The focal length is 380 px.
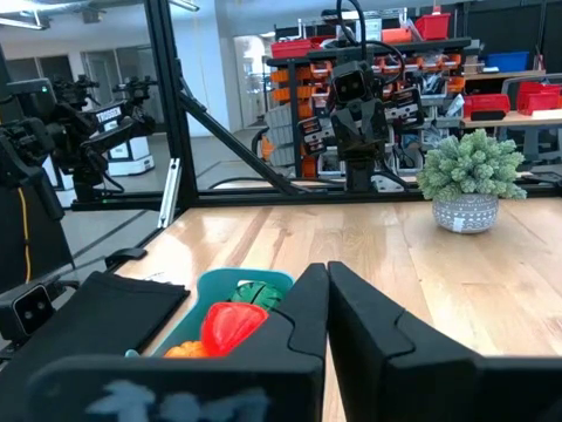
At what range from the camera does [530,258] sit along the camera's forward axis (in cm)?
47.2

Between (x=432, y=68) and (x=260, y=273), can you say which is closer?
(x=260, y=273)

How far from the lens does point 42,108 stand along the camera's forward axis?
2.158ft

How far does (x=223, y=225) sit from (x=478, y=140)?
1.412 feet

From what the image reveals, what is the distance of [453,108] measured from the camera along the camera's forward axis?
6.600ft

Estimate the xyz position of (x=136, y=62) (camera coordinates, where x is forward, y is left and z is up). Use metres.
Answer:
(4.491, 1.714, 1.755)

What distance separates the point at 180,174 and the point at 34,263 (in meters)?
2.101

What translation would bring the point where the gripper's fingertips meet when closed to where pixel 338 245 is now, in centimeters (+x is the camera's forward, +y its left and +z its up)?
(45.3, -7.4, -3.3)

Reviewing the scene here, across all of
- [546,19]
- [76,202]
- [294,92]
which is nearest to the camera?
[76,202]

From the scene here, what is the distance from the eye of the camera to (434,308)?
1.290 feet

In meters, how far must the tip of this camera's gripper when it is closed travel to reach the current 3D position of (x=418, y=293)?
0.354

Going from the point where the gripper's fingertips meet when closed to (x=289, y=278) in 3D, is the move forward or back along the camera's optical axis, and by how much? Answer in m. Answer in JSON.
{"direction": "forward", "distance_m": 0.263}

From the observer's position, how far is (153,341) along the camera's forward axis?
0.386 meters

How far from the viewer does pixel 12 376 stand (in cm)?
34.1

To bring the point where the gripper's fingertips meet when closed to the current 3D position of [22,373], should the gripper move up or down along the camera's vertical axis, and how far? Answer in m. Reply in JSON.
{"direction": "down", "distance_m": 0.128}

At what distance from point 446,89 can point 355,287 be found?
2.184 m

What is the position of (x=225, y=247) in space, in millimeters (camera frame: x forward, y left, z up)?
(590, 86, -58)

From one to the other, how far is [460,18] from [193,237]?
3.736 metres

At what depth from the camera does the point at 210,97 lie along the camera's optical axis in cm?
484.1

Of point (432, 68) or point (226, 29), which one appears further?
point (226, 29)

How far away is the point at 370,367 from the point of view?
0.207ft

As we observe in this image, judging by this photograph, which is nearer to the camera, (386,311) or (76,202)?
(386,311)

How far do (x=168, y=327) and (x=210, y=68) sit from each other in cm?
485.1

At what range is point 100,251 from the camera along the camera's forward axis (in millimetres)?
2678

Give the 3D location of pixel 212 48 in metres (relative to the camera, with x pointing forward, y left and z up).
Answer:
(4.719, 0.854, 2.022)

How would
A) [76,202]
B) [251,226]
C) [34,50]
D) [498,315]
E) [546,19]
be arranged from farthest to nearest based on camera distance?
1. [34,50]
2. [546,19]
3. [76,202]
4. [251,226]
5. [498,315]

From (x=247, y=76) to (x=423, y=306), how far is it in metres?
4.819
